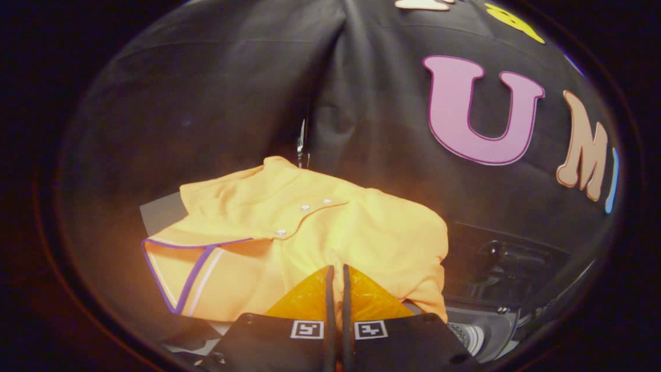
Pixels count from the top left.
Out of the orange shirt @ (317, 233) and the black cloth wall @ (229, 92), which one is the farther away? The black cloth wall
Range to point (296, 86) in cm? 41.6 cm
Point (210, 106) — depth in cm? 32.0 cm
Point (493, 161) — depth in cm? 32.8 cm
Judging from the image, how far is the black cloth wall @ (229, 92) from the orange shirt @ (317, 233) in cm? 38.7 cm
How far is point (493, 161) to point (427, 117) in cm? 20.9 cm
Give me the range from the camera to point (427, 117). In cm, please. 40.9 cm
